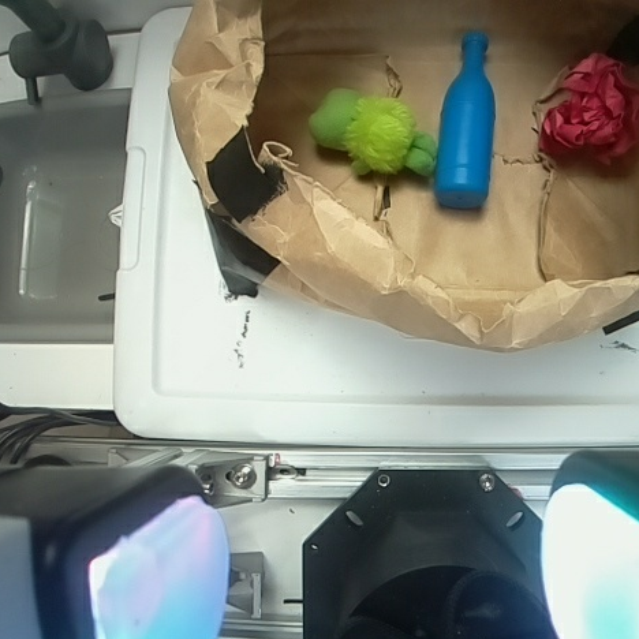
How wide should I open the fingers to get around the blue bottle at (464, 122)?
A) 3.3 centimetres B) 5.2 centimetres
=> A
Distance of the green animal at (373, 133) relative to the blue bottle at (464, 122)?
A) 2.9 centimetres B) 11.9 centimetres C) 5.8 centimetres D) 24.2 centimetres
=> C
